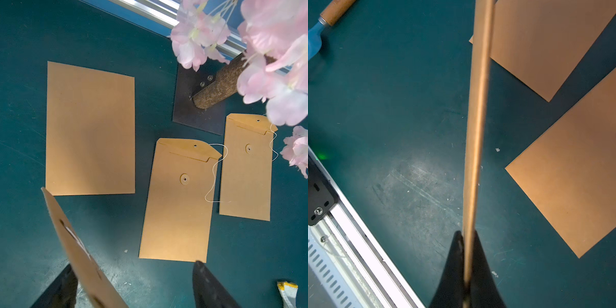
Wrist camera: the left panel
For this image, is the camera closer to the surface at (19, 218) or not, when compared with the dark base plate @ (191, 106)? yes
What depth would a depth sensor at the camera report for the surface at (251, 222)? 46.8 cm
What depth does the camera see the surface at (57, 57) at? 32.5 cm
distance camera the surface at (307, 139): 26.5 cm
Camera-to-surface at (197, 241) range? 39.5 cm
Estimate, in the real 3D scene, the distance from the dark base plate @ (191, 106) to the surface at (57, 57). 30.0 cm
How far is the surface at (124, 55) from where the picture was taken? 38.1 cm
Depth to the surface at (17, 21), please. 30.6 cm
